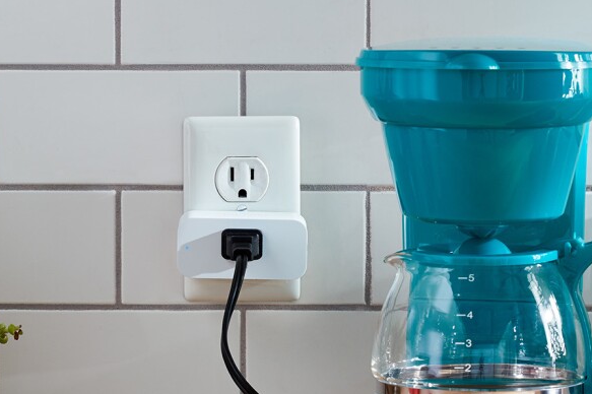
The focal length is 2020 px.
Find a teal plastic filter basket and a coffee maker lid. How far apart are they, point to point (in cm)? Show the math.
Teal plastic filter basket: pixel (484, 126), depth ≈ 112.4 cm
Coffee maker lid: pixel (484, 56), depth ≈ 111.0 cm
Difference across the image ≈ 3.8 cm
Depth difference = 112.4 − 111.0 = 1.4 cm
Total distance = √(difference across the image² + depth difference²) = √(3.8² + 1.4²) = 4.0 cm
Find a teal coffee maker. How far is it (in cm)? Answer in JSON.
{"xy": [485, 275], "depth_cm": 119.3}
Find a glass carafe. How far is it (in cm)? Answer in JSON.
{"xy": [494, 339], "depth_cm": 120.3}
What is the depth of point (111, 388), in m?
1.34
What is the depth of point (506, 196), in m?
1.14
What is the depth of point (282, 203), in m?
1.31
